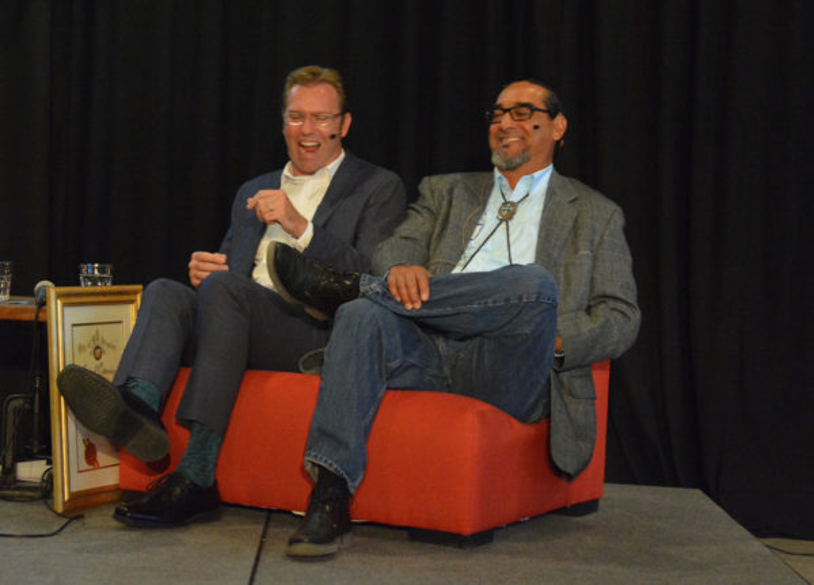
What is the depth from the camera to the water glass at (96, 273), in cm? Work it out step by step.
Edges: (78, 275), (113, 275)
Actual size across the line of sight ≈ 10.2 cm
Size in pixels = 113 − 78 = 35 px
Focal length ≈ 930 px
Depth = focal length × actual size ÷ size in pixels = 930 × 10.2 ÷ 35 = 271.0 cm
